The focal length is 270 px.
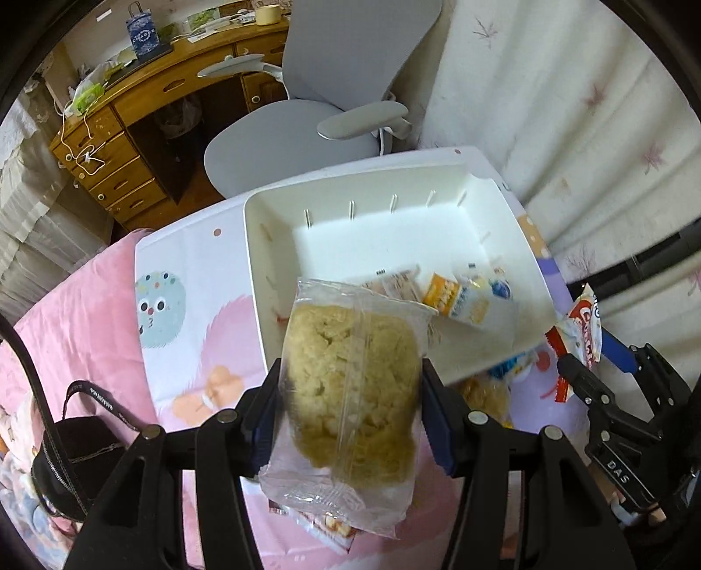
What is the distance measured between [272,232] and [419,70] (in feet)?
1.746

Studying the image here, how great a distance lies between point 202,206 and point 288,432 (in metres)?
1.328

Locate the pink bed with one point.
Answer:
[88,333]

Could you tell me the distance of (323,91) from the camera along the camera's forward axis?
0.622 metres

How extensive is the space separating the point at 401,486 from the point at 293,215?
0.313m

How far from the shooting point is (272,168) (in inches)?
25.49

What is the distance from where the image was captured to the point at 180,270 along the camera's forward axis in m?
0.332

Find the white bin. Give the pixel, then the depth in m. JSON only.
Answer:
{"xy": [517, 280], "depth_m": 0.301}

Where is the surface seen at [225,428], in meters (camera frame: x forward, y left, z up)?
(0.069, 0.037, -0.040)

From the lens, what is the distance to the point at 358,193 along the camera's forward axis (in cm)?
32.0

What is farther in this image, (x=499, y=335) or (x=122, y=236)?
(x=122, y=236)

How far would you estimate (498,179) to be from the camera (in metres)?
0.417

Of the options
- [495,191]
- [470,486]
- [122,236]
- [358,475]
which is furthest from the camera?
[122,236]

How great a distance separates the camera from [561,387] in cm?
14.0

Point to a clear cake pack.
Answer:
(350,376)

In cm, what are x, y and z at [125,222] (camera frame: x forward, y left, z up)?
(100.6, 116.2, 38.8)

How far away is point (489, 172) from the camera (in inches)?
16.61

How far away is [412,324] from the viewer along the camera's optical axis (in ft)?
0.357

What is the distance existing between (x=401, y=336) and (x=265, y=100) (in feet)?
3.745

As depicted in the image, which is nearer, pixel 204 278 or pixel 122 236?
pixel 204 278
